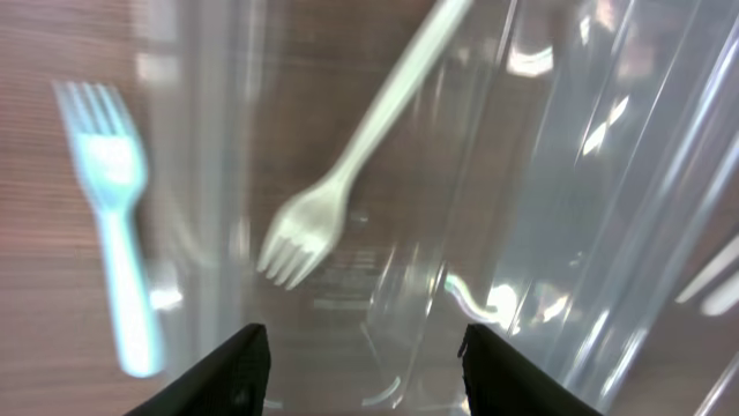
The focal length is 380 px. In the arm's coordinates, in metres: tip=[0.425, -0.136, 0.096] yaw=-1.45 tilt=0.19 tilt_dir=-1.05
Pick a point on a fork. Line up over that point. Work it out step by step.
Fork: at (304, 232)
Where the gripper would land: (332, 199)
Offset right in the picture ≈ -0.015 m
Offset up in the picture ≈ -0.018 m
Picture right, in the arm's axes = (cos(yaw), sin(yaw)) = (cos(-1.45), sin(-1.45)) = (0.121, -0.993)
Picture up, in the arm's axes = (-sin(yaw), cos(yaw)) = (0.993, 0.121)
Move = offset right · picture right + offset up · picture up = -0.015 · (0.121, -0.993) + (-0.018) · (0.993, 0.121) = (-0.020, 0.013) m
Goal = tip + move = (0.425, -0.136) + (-0.020, 0.013) = (0.405, -0.123) m
Length of the move = √((-0.020)² + 0.013²) = 0.024 m
Lined up already (within 0.02 m)? 0.024 ≥ 0.02, so no
